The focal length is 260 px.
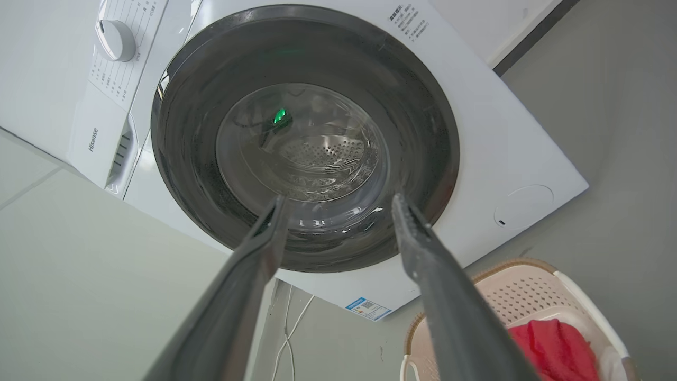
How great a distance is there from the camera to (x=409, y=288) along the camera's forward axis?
677 mm

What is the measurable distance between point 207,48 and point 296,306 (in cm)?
129.1

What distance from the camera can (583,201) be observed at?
0.510 meters

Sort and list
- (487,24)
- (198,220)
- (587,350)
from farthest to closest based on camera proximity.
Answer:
(487,24) → (198,220) → (587,350)

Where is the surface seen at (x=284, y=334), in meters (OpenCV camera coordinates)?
(-0.254, 0.727, 1.283)

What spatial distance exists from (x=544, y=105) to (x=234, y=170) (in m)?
0.833

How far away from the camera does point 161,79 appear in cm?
36.4

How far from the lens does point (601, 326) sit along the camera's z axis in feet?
0.939

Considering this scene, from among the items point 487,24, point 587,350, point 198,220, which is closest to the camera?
point 587,350

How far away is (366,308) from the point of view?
2.413ft

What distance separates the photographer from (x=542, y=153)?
456 millimetres

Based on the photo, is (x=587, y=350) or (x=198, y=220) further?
(x=198, y=220)

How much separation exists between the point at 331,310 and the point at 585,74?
3.680 ft

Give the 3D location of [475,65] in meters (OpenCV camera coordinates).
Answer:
(0.200, -0.174, 0.367)

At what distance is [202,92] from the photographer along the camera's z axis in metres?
0.367

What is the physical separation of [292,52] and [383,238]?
0.365 m

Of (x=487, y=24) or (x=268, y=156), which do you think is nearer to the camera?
(x=268, y=156)

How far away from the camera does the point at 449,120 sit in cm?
36.1

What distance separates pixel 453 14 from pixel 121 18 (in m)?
0.869

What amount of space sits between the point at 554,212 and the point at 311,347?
0.967 meters

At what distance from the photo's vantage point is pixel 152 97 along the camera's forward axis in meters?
0.428

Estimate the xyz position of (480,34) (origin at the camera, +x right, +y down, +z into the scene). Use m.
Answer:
(0.478, -0.508, 0.844)
